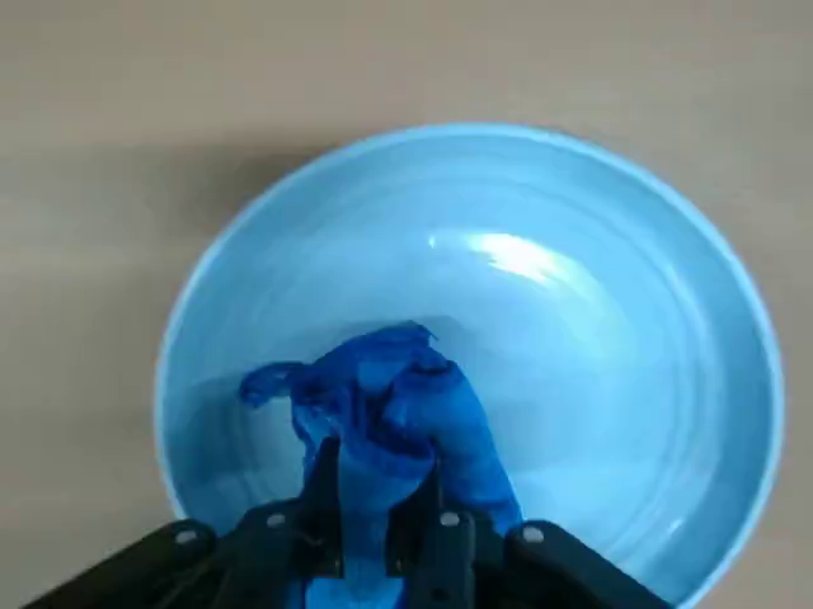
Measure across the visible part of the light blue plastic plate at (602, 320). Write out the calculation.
Real size ≈ 18.2 cm
Opposite edges: (181, 296), (781, 396)
Size in pixels = √((781 − 181)² + (396 − 296)²) = 608 px
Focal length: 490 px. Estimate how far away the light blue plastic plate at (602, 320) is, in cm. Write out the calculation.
Depth = focal length × real size ÷ size in pixels = 490 × 18.2 ÷ 608 = 14.7 cm
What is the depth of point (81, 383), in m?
0.182
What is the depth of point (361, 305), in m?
0.164
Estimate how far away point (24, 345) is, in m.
0.179
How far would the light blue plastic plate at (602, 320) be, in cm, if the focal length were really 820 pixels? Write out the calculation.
Depth = focal length × real size ÷ size in pixels = 820 × 18.2 ÷ 608 = 24.5 cm
